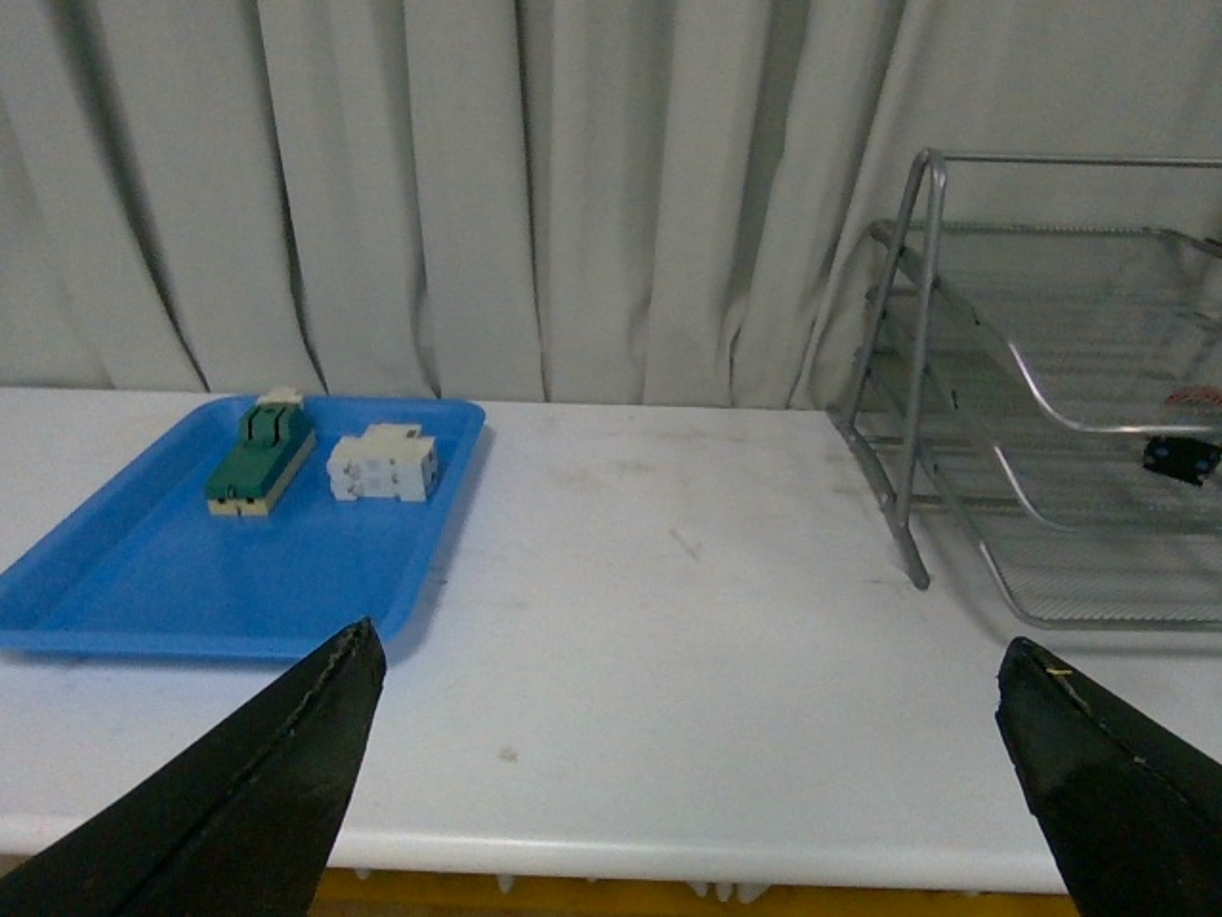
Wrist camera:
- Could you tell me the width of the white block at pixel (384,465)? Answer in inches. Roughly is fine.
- I'd put it at 3 inches.
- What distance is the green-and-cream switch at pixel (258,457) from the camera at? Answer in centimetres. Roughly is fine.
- Depth: 61 centimetres.
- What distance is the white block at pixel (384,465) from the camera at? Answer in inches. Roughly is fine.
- It's 24 inches away.
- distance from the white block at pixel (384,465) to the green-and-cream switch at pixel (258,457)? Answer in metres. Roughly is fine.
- Estimated: 0.11 metres.
